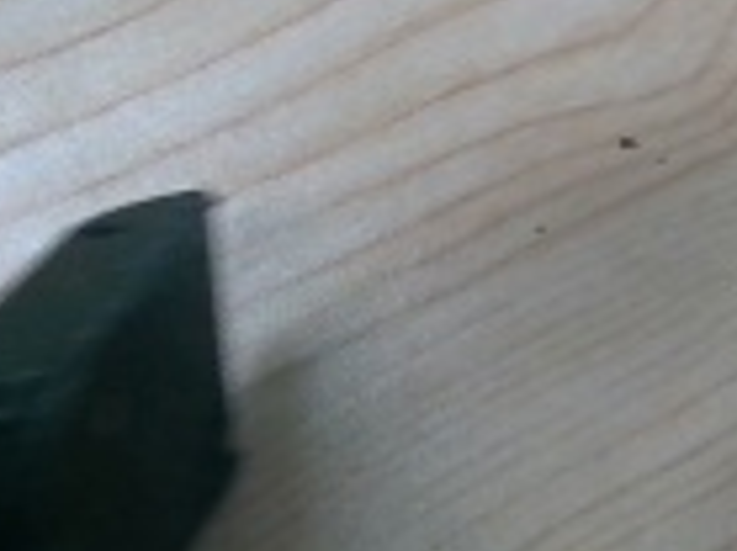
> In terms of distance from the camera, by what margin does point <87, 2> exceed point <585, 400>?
Approximately 24 mm
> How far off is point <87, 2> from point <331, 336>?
Approximately 46 mm
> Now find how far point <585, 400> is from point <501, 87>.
Approximately 34 mm
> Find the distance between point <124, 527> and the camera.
Approximately 77 mm
